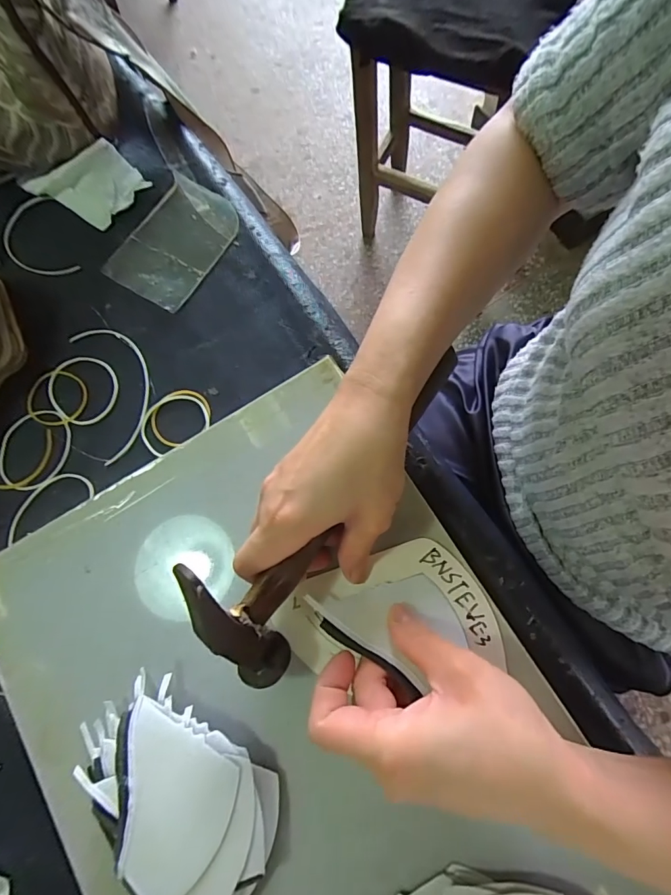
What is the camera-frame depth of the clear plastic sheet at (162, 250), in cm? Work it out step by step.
Opposite edges: (214, 192), (136, 295)
Real size across the view ≈ 10.5 cm
Size in the image = √((214 - 136)² + (295 - 192)²) = 129 px
Focal length ≈ 430 px
Distance from the camera = focal length × real size / size in the image = 430 × 10.5 / 129 = 35.0 cm
